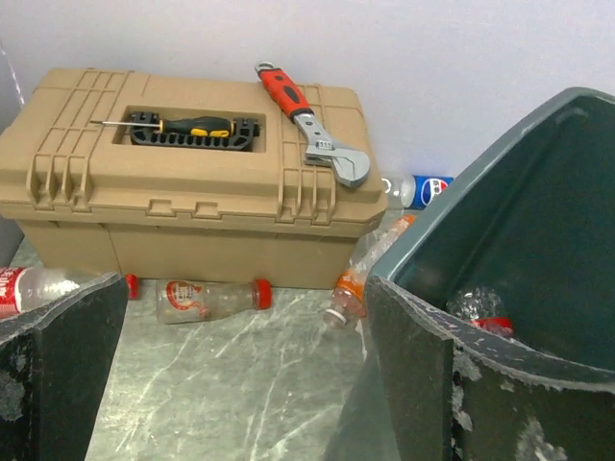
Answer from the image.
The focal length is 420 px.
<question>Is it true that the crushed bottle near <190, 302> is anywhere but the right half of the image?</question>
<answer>yes</answer>
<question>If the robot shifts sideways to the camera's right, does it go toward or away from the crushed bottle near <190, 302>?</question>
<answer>away from</answer>
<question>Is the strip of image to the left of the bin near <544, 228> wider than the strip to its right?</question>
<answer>yes</answer>
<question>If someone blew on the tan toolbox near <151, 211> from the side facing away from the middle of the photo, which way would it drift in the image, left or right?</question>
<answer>right</answer>
